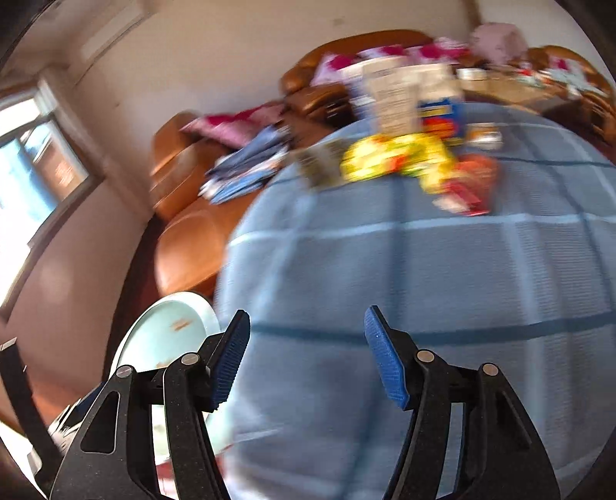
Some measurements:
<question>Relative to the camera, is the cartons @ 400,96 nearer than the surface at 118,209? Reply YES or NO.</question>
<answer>YES</answer>
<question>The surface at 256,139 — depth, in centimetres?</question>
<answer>100.4 cm</answer>
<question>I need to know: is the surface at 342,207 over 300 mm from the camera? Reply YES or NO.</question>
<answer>NO</answer>
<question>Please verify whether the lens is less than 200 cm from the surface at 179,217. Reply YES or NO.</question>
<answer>YES</answer>
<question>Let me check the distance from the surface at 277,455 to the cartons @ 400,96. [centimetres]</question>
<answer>32.7 cm</answer>
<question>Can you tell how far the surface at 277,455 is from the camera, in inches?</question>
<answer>4.0 in</answer>
